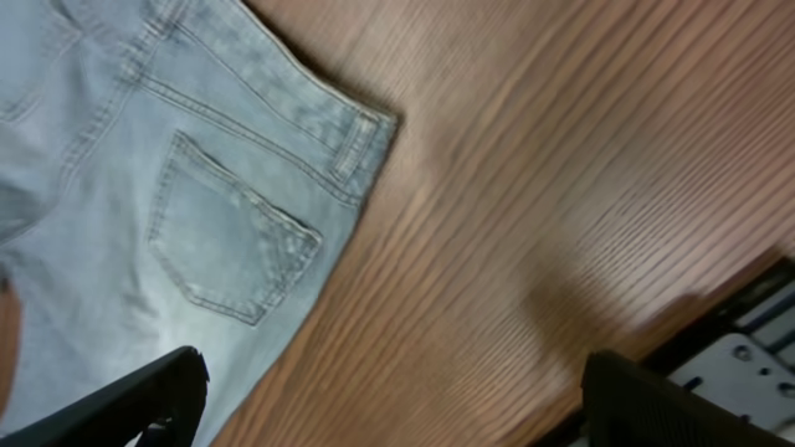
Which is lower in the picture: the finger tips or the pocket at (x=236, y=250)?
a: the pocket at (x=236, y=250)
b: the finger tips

b

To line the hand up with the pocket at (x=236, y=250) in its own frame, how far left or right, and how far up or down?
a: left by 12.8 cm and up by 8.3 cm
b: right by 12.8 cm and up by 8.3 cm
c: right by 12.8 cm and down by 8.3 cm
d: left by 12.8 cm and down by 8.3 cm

d

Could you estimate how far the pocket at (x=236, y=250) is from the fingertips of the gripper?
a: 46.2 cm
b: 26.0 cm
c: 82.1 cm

b

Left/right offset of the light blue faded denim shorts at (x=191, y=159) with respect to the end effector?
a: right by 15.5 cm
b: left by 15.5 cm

b

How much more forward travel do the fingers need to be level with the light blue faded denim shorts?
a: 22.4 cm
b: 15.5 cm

a

